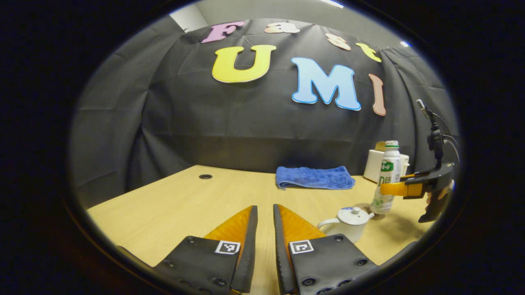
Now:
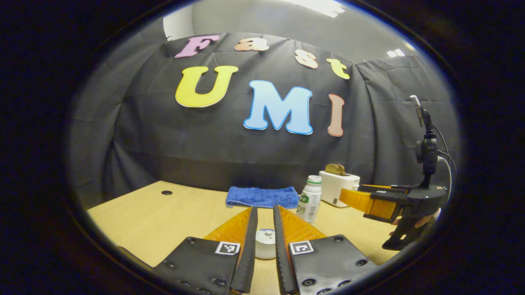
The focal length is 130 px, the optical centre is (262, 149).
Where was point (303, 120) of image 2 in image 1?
[351, 96]
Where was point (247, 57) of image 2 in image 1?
[281, 38]
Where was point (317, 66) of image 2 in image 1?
[350, 48]
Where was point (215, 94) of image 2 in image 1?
[258, 69]
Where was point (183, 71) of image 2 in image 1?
[217, 52]
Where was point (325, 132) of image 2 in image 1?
[370, 110]
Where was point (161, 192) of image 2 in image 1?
[199, 177]
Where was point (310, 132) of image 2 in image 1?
[358, 108]
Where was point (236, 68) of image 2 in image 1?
[274, 46]
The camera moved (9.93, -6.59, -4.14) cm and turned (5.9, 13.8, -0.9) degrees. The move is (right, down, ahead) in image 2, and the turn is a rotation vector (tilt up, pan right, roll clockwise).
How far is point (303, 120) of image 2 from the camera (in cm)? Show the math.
In image 1: (351, 96)
Lens distortion: too large to triangulate
Estimated depth ≈ 69.2 cm
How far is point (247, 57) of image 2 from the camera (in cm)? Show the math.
In image 1: (281, 38)
Lens distortion: too large to triangulate
Estimated depth ≈ 69.3 cm
